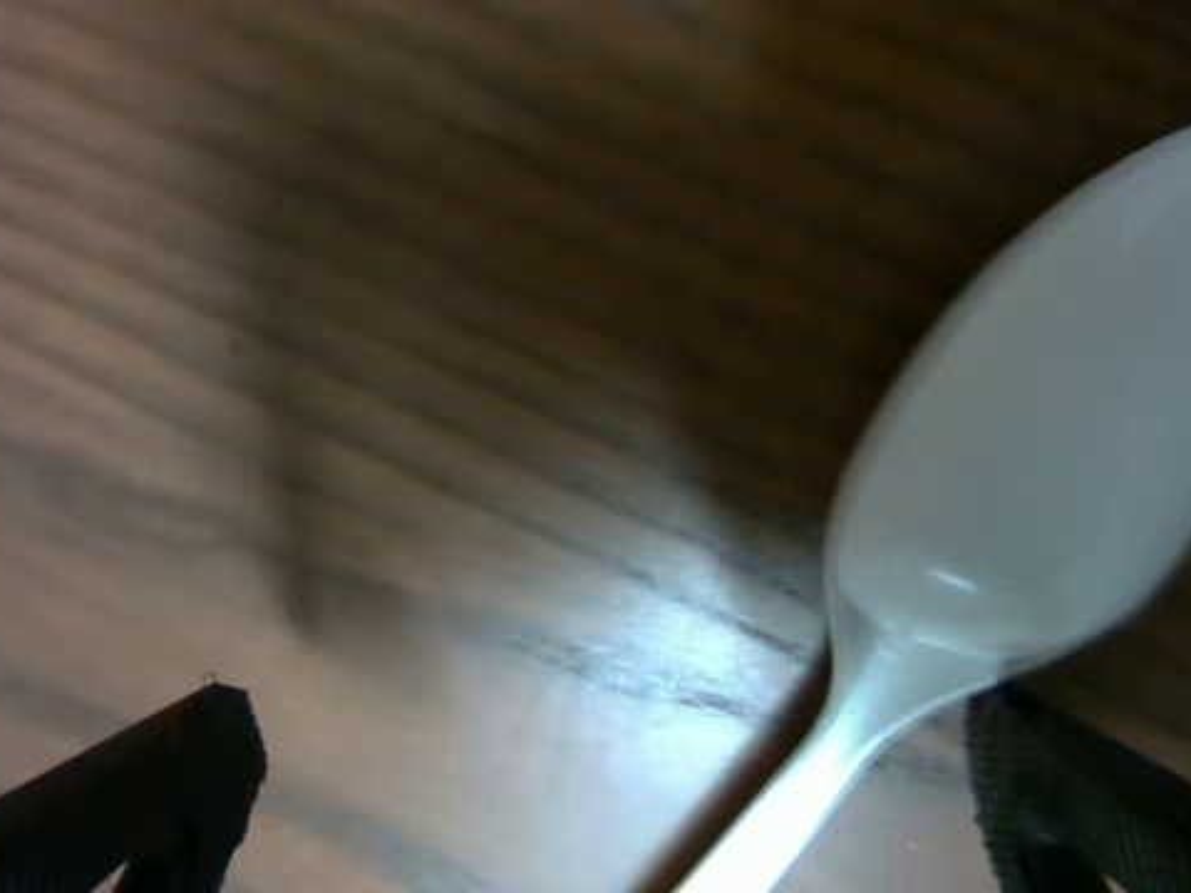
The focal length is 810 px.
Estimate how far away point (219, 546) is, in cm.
10.7
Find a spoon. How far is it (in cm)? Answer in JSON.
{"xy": [1043, 462], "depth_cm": 8.5}
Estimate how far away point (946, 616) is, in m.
0.092
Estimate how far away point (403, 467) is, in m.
0.098
